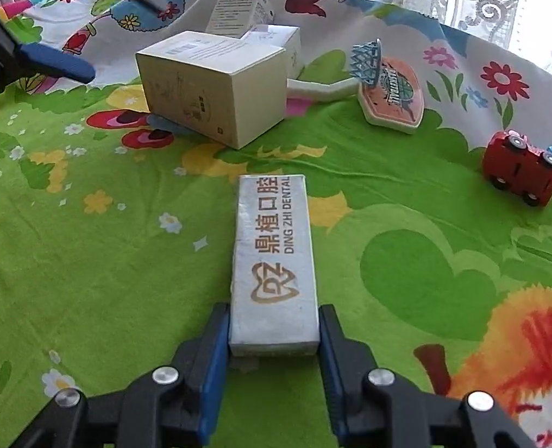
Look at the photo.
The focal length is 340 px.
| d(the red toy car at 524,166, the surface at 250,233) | 0.170 meters |
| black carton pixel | No black carton in view |
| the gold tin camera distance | No gold tin in this image |
